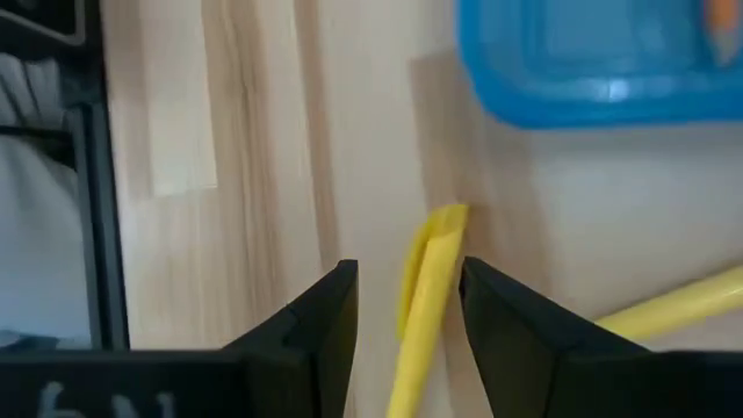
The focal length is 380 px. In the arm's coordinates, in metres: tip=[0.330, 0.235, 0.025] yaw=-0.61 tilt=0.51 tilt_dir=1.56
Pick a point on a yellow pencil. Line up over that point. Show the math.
Yellow pencil: at (424, 295)
Spot straight below the gripper: (420, 270)
Gap right in the image ≈ 0.001 m
Gap up in the image ≈ -0.008 m
Image right, in the arm's axes = (cos(yaw), sin(yaw)) = (cos(-0.61), sin(-0.61)) = (0.820, -0.573)
Image up, in the arm's axes = (-sin(yaw), cos(yaw)) = (0.573, 0.820)
Move = gap right × image right + gap up × image up = 0.001 × (0.820, -0.573) + (-0.008) × (0.573, 0.820) = (-0.004, -0.007) m
Target = tip + move = (0.330, 0.235) + (-0.004, -0.007) = (0.326, 0.228) m
Distance to move = √((-0.004)² + (-0.007)²) = 0.008 m
Lined up already (within 0.02 m)? 0.008 < 0.02, so yes
